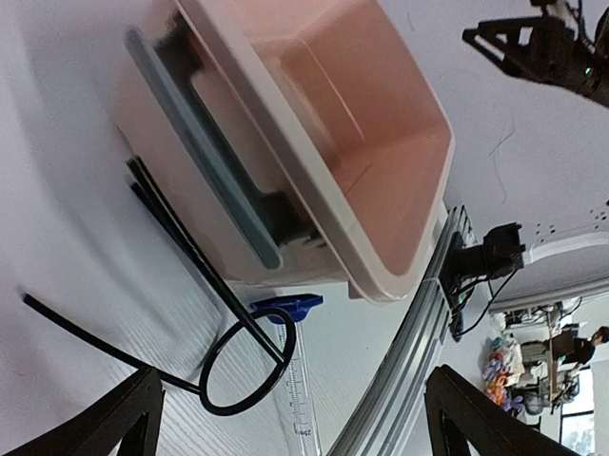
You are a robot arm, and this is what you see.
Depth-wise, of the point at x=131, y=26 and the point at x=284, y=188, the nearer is the point at x=284, y=188.
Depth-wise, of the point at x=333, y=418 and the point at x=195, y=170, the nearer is the point at x=195, y=170.
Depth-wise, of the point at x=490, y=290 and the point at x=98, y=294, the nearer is the point at x=98, y=294.
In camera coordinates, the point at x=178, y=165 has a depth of 178 millimetres.
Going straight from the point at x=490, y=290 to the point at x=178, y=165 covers 846 millimetres.
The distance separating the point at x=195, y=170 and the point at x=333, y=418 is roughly 266 millimetres.
